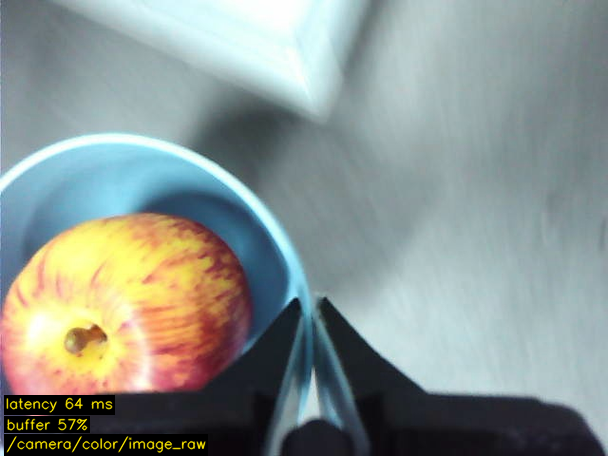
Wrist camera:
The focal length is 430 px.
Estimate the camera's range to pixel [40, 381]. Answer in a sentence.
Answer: It's 11.9 centimeters away.
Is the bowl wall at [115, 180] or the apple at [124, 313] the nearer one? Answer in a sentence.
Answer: That's the apple.
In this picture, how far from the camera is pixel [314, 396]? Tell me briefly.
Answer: Estimated at 21.6 centimeters.
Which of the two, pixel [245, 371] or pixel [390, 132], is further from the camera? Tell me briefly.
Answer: Looks like pixel [390, 132].
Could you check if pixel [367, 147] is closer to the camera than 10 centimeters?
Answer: no
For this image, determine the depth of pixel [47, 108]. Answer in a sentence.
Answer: It's 22.4 centimeters away.
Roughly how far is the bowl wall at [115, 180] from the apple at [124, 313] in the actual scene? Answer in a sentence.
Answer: I'd say 5.5 centimeters.
